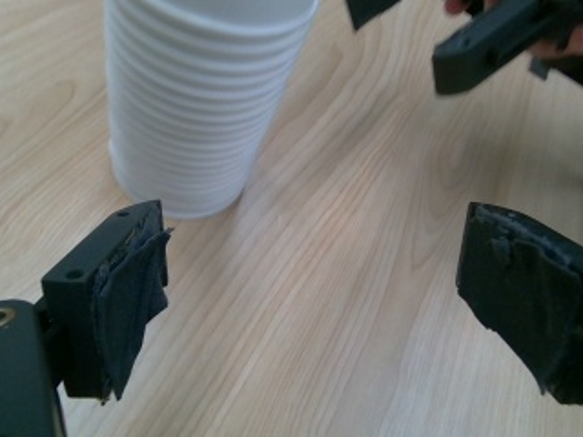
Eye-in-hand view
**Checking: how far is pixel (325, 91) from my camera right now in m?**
0.290

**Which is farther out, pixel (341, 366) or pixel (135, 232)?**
pixel (341, 366)

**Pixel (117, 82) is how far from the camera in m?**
0.143

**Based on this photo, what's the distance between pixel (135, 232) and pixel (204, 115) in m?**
0.071

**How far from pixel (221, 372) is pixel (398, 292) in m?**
0.106

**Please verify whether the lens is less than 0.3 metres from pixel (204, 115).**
yes

